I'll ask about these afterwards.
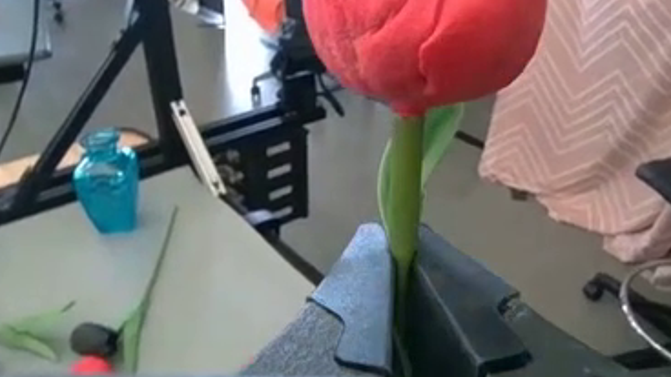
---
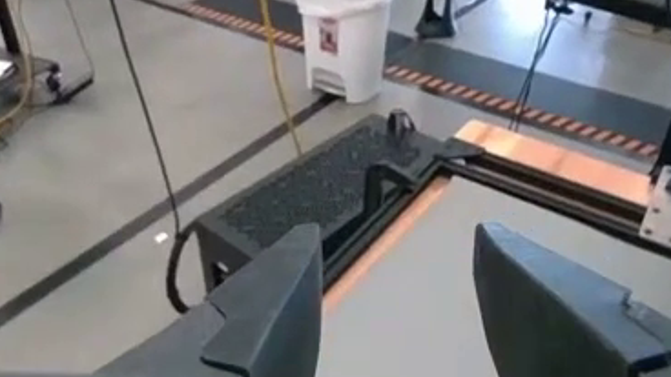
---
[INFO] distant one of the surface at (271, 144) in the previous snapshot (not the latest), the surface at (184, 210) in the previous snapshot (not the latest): The surface at (271, 144) in the previous snapshot (not the latest)
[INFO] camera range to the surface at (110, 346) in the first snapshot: 55.8 centimetres
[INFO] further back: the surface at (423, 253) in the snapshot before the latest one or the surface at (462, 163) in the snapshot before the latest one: The surface at (462, 163) in the snapshot before the latest one
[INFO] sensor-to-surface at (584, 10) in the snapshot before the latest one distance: 193.1 centimetres
